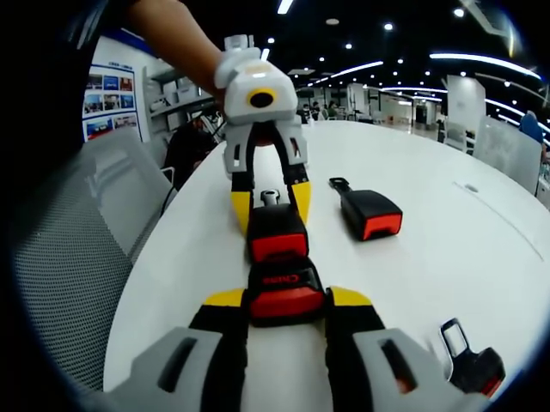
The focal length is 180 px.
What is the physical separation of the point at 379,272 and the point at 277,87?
0.187 m

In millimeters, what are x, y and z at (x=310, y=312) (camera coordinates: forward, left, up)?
(99, -18, -64)

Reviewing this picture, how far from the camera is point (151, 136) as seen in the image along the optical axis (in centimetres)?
175.2

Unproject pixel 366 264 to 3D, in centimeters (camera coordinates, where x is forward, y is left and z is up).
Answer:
(14.1, -7.4, -4.7)

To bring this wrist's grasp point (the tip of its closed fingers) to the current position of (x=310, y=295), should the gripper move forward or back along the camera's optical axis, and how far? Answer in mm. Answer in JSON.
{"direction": "back", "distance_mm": 26}

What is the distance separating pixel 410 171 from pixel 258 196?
12.91 inches

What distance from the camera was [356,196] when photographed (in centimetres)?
19.0

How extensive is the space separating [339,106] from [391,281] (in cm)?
643.6

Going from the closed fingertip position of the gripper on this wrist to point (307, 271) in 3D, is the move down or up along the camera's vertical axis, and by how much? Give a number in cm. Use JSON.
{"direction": "up", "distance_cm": 2.1}

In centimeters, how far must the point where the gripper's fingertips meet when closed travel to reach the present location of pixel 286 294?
2.7

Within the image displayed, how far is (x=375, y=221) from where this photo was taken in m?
0.153

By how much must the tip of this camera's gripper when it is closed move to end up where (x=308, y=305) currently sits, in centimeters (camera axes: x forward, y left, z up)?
(-2.7, -1.2, 0.4)

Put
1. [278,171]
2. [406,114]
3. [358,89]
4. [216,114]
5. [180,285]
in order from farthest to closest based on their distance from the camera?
1. [358,89]
2. [406,114]
3. [216,114]
4. [278,171]
5. [180,285]

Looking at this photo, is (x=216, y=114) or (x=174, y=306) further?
(x=216, y=114)

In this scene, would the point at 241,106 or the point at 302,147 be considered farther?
the point at 302,147

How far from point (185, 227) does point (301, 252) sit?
166 mm

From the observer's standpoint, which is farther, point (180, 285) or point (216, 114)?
point (216, 114)

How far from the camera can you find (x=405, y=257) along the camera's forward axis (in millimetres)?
139

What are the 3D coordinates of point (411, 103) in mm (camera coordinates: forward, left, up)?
(4205, -4437, 3681)

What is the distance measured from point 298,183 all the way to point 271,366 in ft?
0.556

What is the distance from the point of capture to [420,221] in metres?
0.178

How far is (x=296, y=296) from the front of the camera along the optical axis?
100 millimetres

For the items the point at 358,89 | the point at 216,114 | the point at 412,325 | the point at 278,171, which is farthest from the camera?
the point at 358,89

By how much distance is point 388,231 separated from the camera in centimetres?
15.8

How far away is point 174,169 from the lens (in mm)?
1479

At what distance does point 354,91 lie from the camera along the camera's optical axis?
4961mm

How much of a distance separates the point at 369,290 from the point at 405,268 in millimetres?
44
